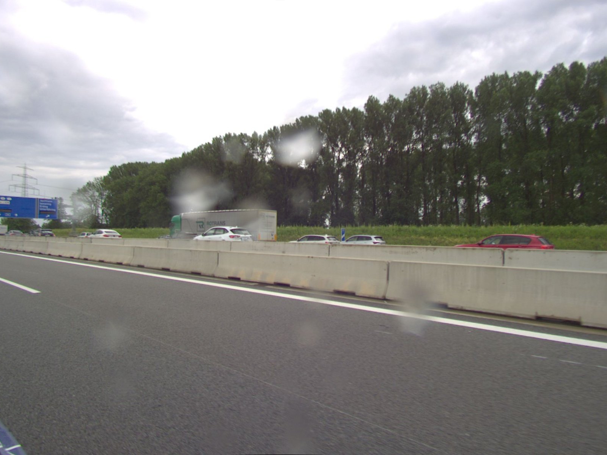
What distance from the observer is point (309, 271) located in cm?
964

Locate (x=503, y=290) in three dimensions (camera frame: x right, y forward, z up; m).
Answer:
(3.48, 6.84, -1.06)

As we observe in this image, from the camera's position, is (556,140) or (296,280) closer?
(296,280)

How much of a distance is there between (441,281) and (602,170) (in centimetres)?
9676

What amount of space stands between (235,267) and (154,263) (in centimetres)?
485

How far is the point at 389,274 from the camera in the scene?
27.1 ft

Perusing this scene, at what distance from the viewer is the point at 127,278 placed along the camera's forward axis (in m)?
11.8

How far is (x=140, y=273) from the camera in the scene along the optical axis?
13.0 m

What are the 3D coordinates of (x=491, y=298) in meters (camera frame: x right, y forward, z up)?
(3.30, 6.88, -1.21)

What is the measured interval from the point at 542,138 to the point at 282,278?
298 feet

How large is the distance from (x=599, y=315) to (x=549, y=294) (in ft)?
2.19

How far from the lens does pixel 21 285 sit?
33.3ft

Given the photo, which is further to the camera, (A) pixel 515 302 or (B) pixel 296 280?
(B) pixel 296 280

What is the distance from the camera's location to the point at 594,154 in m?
82.0

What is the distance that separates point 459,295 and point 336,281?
9.11ft

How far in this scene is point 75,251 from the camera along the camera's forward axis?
2036 centimetres

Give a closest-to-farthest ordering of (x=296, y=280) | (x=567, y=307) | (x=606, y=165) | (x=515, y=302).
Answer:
1. (x=567, y=307)
2. (x=515, y=302)
3. (x=296, y=280)
4. (x=606, y=165)

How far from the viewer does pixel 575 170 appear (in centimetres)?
8038

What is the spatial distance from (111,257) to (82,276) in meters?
5.49

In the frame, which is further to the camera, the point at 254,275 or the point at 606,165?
the point at 606,165

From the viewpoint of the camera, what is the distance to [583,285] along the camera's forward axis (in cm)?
613

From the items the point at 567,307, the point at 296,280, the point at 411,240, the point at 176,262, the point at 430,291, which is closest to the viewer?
the point at 567,307

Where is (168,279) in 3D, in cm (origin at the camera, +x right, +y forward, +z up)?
(-409, 1123, -153)
